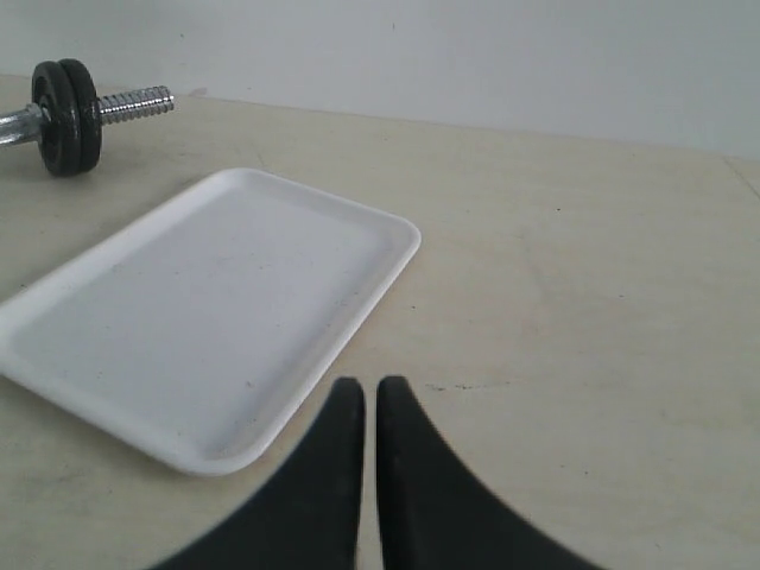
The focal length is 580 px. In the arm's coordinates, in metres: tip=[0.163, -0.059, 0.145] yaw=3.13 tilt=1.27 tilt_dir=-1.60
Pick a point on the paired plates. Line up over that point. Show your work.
Paired plates: pixel (65, 102)
Spot straight below the gripper: below the image
Offset right in the image ≈ -0.228 m
Offset up in the image ≈ 0.355 m
Image right, in the arm's axes = (cos(yaw), sin(yaw)) = (cos(3.13), sin(3.13)) = (-1.000, 0.012)
Image up, in the arm's axes = (-sin(yaw), cos(yaw)) = (-0.012, -1.000)
Move = offset right × image right + offset up × image up = -0.228 × (-1.000, 0.012) + 0.355 × (-0.012, -1.000) = (0.224, -0.358) m
New position = tip + move = (0.163, -0.059) + (0.224, -0.358) = (0.387, -0.417) m
Distance to move = √(0.224² + (-0.358)²) = 0.422 m
Already lined up (within 0.02 m)? 0.422 ≥ 0.02, so no
